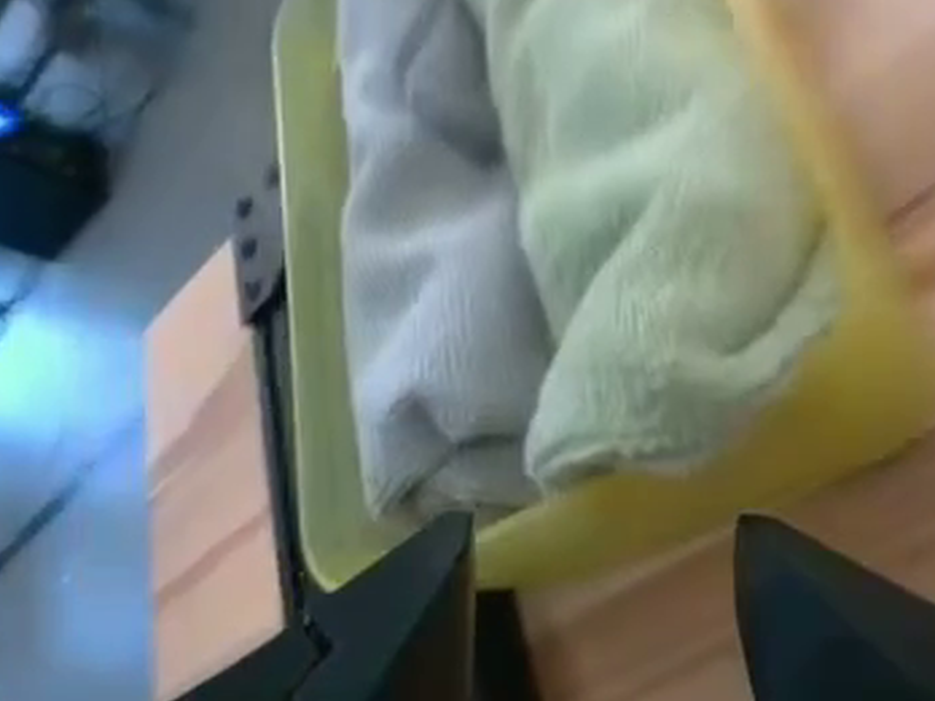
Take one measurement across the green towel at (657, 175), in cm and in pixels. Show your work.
Real size ≈ 4.9 cm
Opposite edges: (522, 196), (793, 156)
Size in the image = √((793 − 522)² + (196 − 156)²) = 274 px
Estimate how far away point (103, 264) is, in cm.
271.9
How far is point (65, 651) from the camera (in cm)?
227.0
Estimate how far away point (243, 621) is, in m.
0.315
